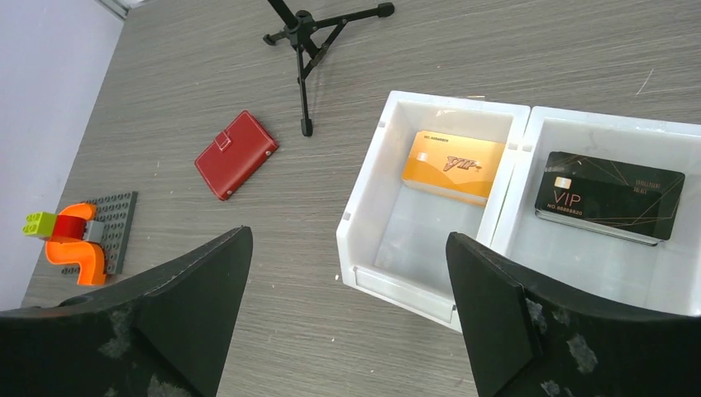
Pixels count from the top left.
Of the red card holder located at x=241, y=148 and the white plastic two-compartment tray located at x=400, y=219, the larger object in real life is the white plastic two-compartment tray.
The translation of the red card holder located at x=241, y=148 that puts it where the white plastic two-compartment tray located at x=400, y=219 is, in camera coordinates, is 7.6 inches right, 3.4 inches down and 3.8 inches back.
